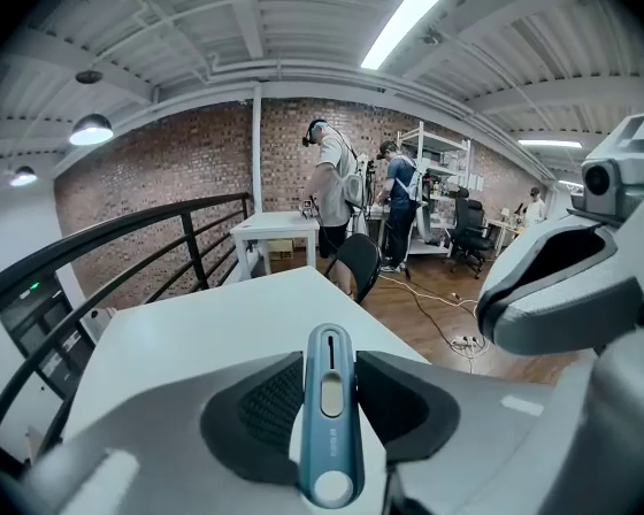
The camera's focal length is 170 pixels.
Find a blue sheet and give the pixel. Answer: no blue sheet in this image
What's the range from the camera to the surface at column 191, row 358? A rough figure will do. Don't use digits. Answer: twenty-four centimetres
Determine the distance from the surface at column 435, row 128 to the white table seen at column 205, row 329. A rough figure will do. Don't use digits. Answer: three hundred ninety-six centimetres
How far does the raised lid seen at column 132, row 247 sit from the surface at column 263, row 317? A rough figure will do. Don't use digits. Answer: not visible
